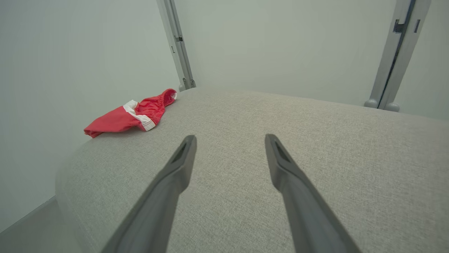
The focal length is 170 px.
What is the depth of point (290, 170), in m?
0.079
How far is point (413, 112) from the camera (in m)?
0.569
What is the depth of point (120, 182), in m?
0.293
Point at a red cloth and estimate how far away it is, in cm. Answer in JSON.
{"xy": [133, 117], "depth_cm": 38.4}
